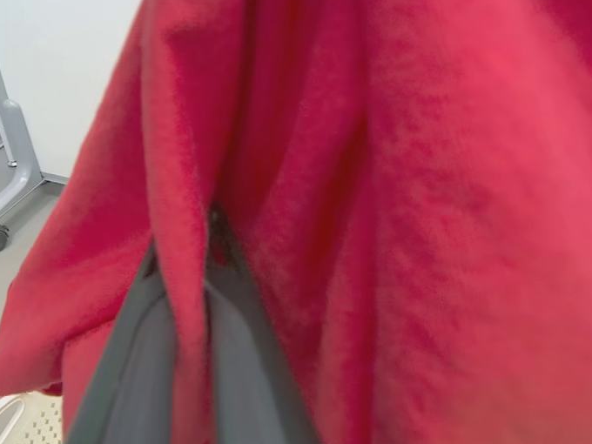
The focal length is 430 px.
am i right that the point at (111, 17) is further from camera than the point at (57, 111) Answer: No.
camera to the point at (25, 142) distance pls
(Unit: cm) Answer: 75.2
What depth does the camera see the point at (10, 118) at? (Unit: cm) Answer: 71.3
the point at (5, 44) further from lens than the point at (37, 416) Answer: Yes.
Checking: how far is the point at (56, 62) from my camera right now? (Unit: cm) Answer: 63.3
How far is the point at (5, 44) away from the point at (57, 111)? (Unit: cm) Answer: 14.4
